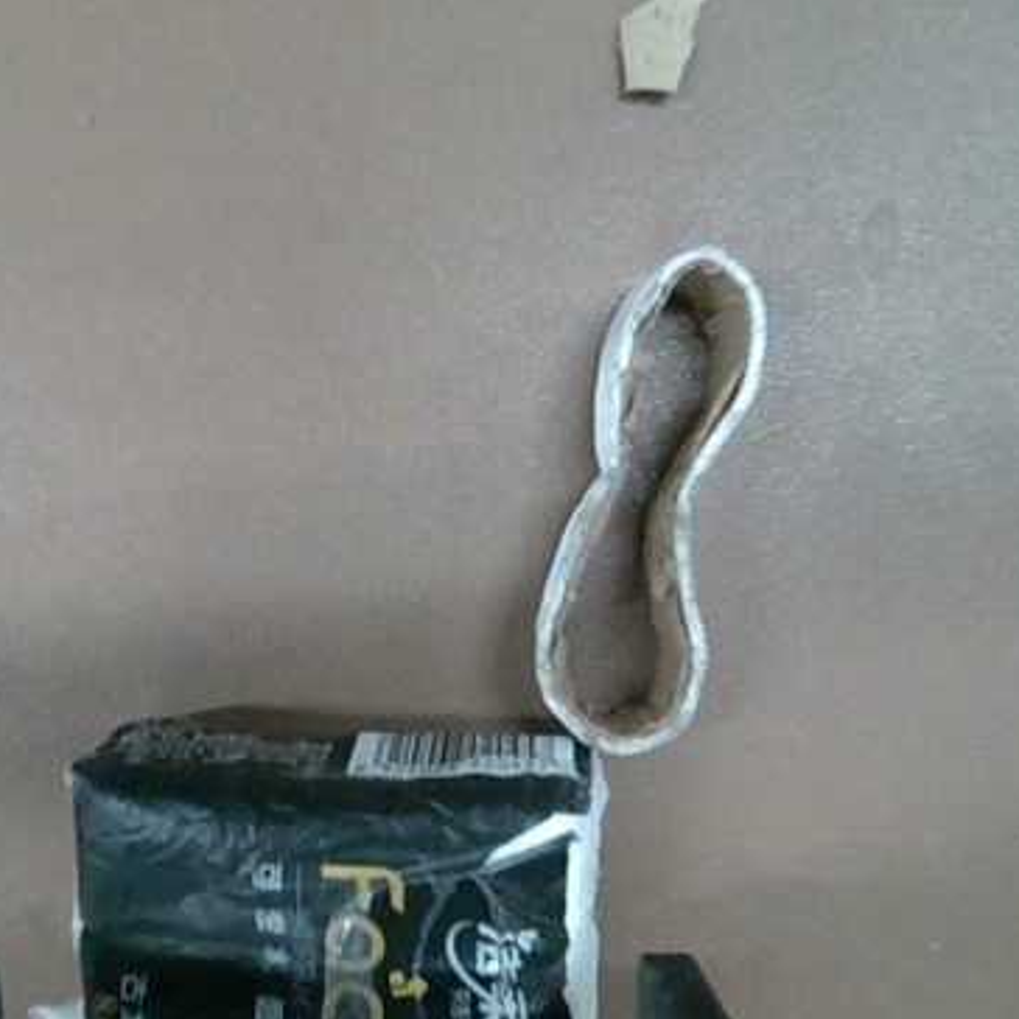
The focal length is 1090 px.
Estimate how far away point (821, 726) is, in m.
0.169
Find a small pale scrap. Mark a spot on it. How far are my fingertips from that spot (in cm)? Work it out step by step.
Where the fingertips would meet: at (321, 978), depth ≈ 16.4 cm
Small pale scrap: at (656, 32), depth ≈ 16.3 cm
Ahead = object depth − fingertip depth = 16.3 − 16.4 = -0.1 cm
Right of the fingertips ≈ 5.1 cm
Down from the fingertips ≈ -14.4 cm
Total distance = √(ahead² + right² + down²) = √((-0.1)² + 5.1² + (-14.4)²) = 15.3 cm
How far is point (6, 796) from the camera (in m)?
0.179
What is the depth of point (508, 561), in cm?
17.1
